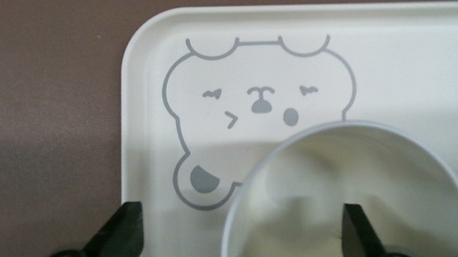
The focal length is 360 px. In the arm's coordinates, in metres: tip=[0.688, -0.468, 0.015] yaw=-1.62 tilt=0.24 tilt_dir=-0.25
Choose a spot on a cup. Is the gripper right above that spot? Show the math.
Cup: at (282, 255)
Going straight down, the gripper lands at: (241, 223)
Gap right in the picture ~ 0.020 m
Gap up in the picture ~ -0.018 m
Picture right, in the arm's axes = (cos(yaw), sin(yaw)) = (cos(-1.62), sin(-1.62)) = (-0.049, -0.999)
Picture up, in the arm's axes = (-sin(yaw), cos(yaw)) = (0.999, -0.049)
Move = gap right * picture right + gap up * picture up = 0.020 * (-0.049, -0.999) + (-0.018) * (0.999, -0.049) = (-0.019, -0.019) m
Goal = tip + move = (0.688, -0.468) + (-0.019, -0.019) = (0.669, -0.487) m
Distance to move = sqrt((-0.019)**2 + (-0.019)**2) = 0.027 m
Lined up (within 0.02 m)? 0.027 >= 0.02, so no
